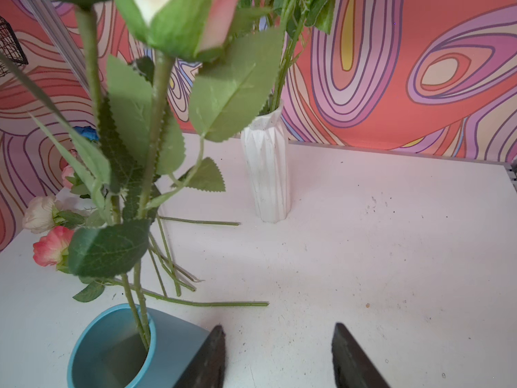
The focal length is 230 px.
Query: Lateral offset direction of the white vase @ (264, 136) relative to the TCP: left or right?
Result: Left
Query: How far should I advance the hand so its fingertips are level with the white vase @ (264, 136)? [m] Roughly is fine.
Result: 0.31 meters
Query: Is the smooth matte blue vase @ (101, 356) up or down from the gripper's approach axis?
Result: Down
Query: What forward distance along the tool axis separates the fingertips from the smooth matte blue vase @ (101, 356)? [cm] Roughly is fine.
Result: 7 centimeters
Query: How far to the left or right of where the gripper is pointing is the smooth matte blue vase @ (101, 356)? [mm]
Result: Left by 168 millimeters
